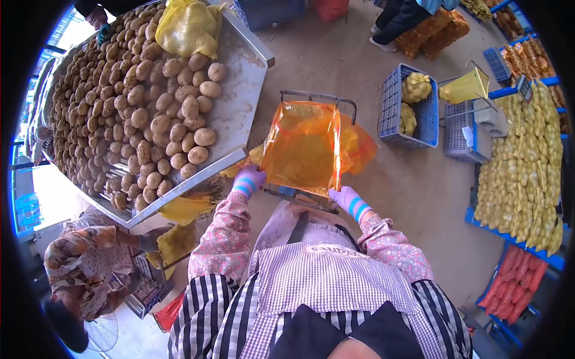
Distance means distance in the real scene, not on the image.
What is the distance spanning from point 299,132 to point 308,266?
0.450 meters

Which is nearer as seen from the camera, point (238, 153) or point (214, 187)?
point (238, 153)

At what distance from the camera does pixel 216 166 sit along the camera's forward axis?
0.449 m

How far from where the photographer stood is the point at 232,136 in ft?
1.624

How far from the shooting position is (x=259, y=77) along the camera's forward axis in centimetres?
45.9

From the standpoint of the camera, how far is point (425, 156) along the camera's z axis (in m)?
1.253

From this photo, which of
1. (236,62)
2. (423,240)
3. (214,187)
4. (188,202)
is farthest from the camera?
(423,240)

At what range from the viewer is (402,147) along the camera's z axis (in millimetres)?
1187

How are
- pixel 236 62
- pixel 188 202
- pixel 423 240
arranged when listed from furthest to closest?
pixel 423 240
pixel 188 202
pixel 236 62

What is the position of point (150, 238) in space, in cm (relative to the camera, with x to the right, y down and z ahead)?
(-64.1, 26.0, 60.6)

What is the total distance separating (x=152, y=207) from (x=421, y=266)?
73.3cm

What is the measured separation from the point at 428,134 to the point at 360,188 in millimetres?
647

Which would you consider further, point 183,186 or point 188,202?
point 188,202

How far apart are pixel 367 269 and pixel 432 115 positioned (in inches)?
48.80

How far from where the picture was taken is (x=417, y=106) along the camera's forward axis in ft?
3.617

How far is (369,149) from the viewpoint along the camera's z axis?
0.864 metres

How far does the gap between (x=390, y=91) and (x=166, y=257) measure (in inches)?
64.32

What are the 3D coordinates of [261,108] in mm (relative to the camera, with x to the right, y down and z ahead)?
(-229, -500, 1205)

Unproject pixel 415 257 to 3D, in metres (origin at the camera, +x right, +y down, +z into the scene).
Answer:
(0.256, 0.162, 0.304)

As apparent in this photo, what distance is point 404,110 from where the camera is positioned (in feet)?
3.408

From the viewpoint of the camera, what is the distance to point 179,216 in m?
0.714

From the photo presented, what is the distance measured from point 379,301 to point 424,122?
4.338 ft
